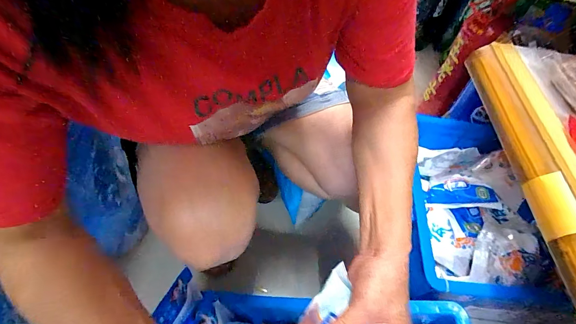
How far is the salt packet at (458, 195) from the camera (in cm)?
50.3
